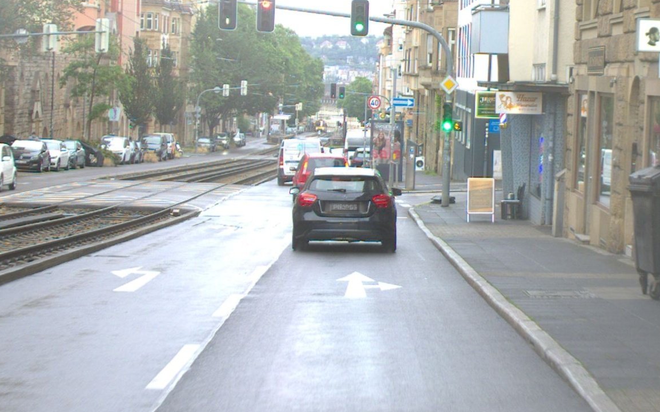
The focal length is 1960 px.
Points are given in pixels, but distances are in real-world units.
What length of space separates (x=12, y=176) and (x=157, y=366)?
48353 mm

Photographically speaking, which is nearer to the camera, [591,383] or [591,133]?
[591,383]

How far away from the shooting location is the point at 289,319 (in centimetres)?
1801

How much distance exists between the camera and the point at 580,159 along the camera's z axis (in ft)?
145

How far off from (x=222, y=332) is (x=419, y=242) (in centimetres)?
1585

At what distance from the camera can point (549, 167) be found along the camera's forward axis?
4822 cm

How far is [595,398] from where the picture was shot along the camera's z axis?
483 inches

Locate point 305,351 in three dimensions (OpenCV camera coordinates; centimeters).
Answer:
(-19, 112, 1512)

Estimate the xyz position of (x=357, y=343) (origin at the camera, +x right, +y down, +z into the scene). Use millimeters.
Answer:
(220, 1104, 15758)

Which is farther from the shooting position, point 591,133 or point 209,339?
point 591,133

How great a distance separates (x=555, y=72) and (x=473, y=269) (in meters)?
21.1

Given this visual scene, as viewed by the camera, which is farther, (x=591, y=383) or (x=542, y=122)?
(x=542, y=122)

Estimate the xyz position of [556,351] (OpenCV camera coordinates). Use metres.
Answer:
(1.79, 1.14, 15.39)

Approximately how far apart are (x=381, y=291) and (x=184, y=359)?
26.3 ft

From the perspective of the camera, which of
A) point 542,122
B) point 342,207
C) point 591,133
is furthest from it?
point 542,122

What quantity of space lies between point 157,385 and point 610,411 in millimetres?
3004

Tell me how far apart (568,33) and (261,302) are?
2482 cm

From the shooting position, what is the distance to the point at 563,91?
145 feet

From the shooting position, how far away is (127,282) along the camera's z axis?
22519 mm

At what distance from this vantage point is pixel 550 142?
48.2 m

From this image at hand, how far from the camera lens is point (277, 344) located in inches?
618

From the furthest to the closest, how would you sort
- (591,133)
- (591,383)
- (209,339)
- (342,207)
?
1. (591,133)
2. (342,207)
3. (209,339)
4. (591,383)

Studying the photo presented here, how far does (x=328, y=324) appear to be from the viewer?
17.3 m
